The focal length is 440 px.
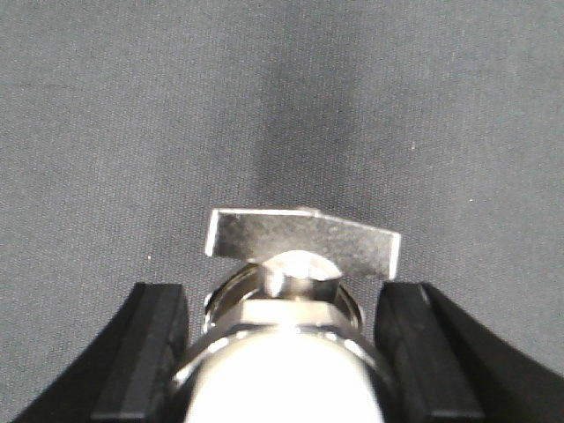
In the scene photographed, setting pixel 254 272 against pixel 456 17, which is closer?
pixel 254 272

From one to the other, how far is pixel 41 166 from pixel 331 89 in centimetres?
18.3

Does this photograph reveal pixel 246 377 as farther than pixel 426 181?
No

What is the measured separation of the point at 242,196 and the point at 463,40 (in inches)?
6.66

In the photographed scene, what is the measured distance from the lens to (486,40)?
276mm

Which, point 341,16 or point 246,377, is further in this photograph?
point 341,16

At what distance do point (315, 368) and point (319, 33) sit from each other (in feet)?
0.782

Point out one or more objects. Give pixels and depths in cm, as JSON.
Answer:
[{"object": "belt", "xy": [107, 106], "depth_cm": 27.1}]

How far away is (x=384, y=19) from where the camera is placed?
10.89 inches

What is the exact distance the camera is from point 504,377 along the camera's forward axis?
0.072 metres

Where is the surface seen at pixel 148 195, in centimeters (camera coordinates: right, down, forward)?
(-8.0, -0.1, 26.5)

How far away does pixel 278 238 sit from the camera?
10.4cm

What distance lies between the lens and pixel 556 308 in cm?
25.8

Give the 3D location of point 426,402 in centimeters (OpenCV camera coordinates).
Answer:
(2.4, 3.4, 7.3)

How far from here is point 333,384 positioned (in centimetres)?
7.8

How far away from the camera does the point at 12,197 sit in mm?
264

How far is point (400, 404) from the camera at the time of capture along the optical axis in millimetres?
81

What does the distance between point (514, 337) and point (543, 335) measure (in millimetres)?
17
